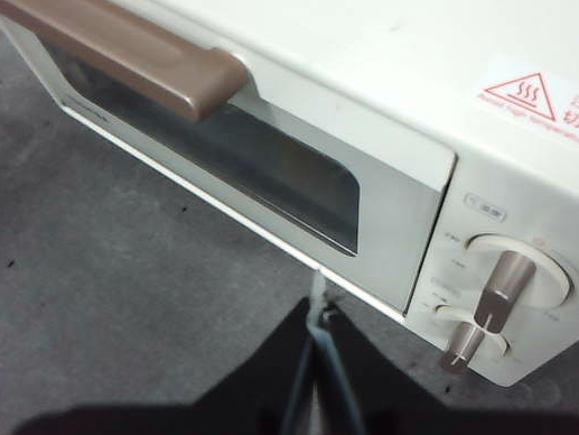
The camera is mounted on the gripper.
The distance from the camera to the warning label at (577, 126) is 137 mm.
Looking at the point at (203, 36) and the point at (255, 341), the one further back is the point at (255, 341).
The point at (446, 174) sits 154 mm from the camera.
